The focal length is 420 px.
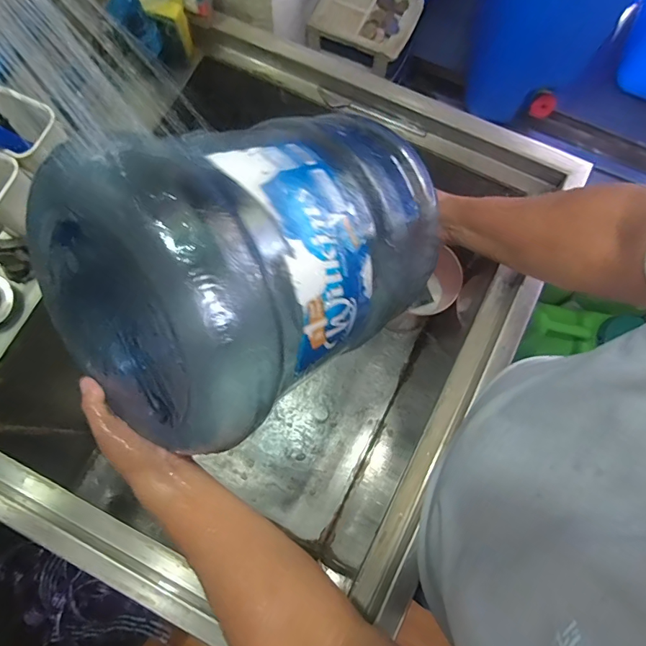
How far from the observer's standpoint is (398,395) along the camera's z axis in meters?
0.89

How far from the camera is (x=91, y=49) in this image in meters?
0.50

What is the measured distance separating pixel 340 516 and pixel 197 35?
857 millimetres

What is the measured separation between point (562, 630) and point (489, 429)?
0.648 feet

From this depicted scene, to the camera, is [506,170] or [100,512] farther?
[506,170]

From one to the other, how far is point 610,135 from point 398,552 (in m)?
0.90

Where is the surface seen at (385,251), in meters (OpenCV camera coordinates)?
(0.058, -0.064, 0.405)

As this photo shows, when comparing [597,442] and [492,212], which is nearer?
[597,442]

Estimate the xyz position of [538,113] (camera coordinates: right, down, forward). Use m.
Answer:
(0.395, -0.380, 0.832)

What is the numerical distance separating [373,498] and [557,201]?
0.63 m

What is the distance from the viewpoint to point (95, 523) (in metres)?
0.46

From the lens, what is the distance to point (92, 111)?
526mm

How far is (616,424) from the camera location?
0.27m

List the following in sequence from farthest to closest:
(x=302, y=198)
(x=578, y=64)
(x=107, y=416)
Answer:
(x=578, y=64) > (x=107, y=416) > (x=302, y=198)

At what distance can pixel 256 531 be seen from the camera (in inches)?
13.90

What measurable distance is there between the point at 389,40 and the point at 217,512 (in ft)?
2.47

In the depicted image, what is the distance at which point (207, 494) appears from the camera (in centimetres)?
37.5

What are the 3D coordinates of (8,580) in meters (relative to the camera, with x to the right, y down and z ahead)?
(-0.599, 0.492, 0.729)

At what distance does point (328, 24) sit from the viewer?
746 mm

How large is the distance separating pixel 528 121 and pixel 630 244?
24.23 inches

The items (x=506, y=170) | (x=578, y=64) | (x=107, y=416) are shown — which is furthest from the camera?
(x=578, y=64)

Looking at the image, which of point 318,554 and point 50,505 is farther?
point 318,554

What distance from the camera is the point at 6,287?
524 mm
